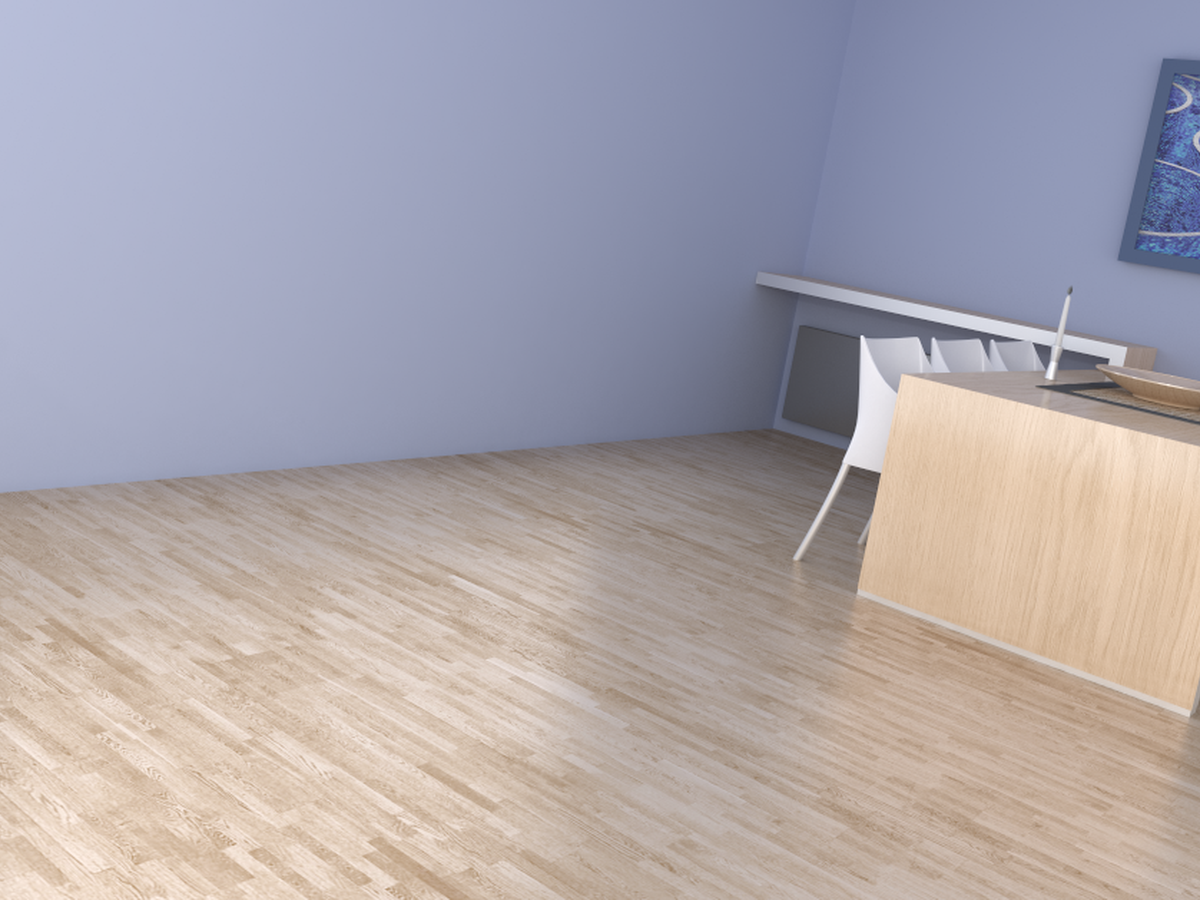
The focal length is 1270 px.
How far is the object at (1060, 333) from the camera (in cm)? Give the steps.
Edges: (1071, 289), (1049, 379)
Real size ≈ 33.7 cm
Size in pixels = sqrt((1071 - 1049)^2 + (379 - 289)^2) = 93 px
Distance from the camera = focal length * real size / size in pixels = 1270 * 33.7 / 93 = 460.2 cm
